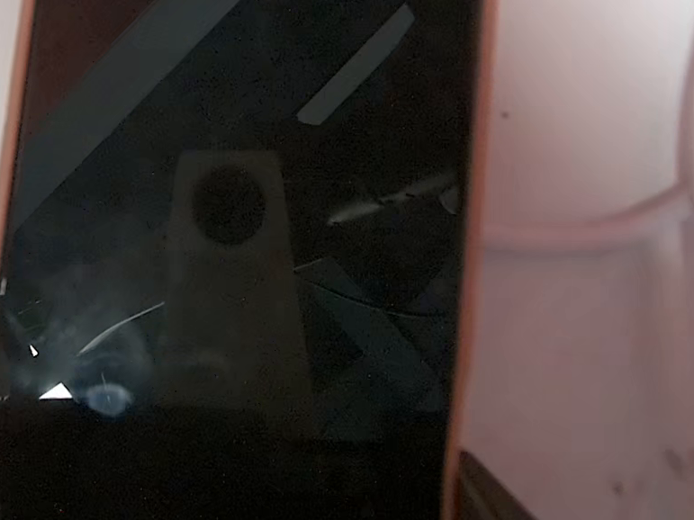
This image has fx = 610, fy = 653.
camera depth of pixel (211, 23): 0.086 m
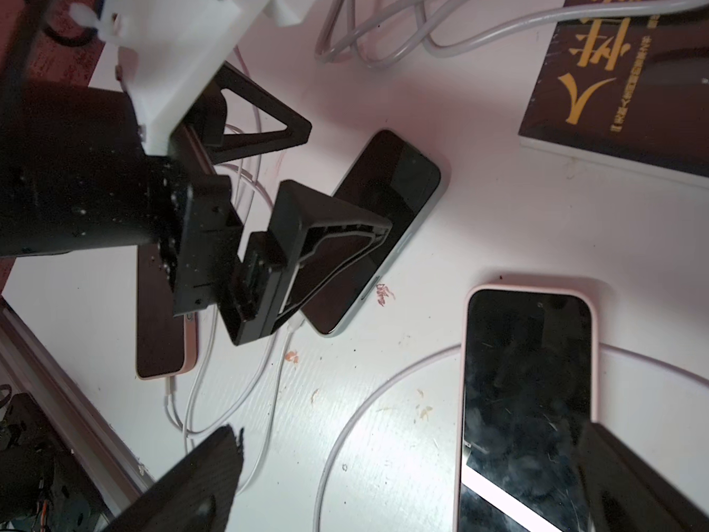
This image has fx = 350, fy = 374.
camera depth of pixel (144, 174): 0.140 m
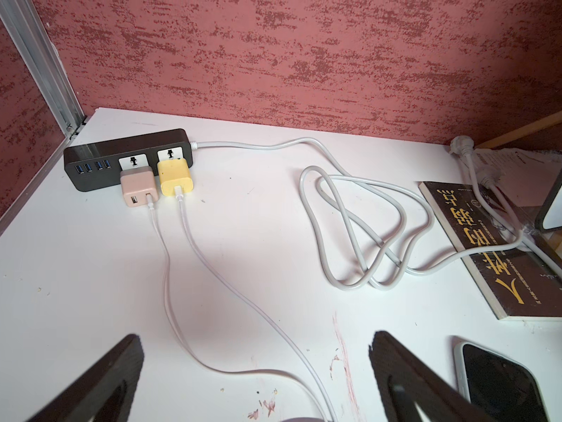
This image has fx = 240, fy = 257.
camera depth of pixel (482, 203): 0.413 m
